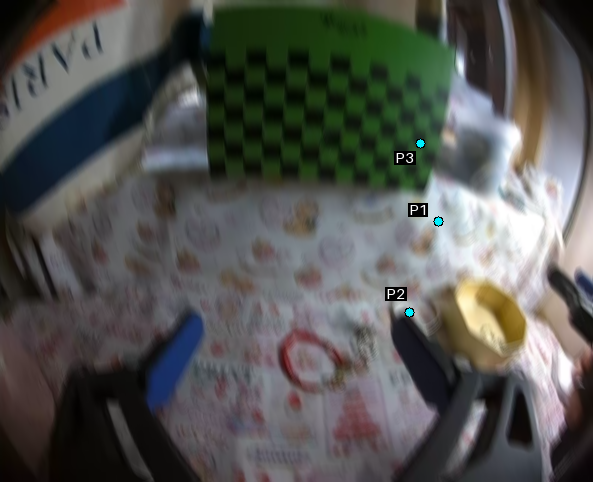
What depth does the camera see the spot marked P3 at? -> 13.6 centimetres
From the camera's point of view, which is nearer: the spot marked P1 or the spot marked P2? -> the spot marked P1
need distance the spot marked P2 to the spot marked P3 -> 18.9 centimetres
